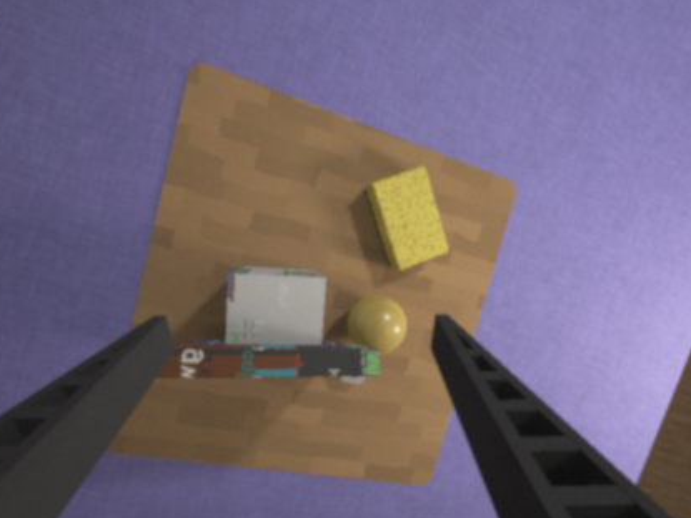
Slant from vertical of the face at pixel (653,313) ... 90 degrees
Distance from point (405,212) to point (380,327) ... 111 mm
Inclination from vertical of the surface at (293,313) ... 90 degrees
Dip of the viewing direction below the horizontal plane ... 78 degrees
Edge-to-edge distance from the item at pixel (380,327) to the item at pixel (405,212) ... 29 mm
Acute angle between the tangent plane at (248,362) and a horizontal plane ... 14 degrees
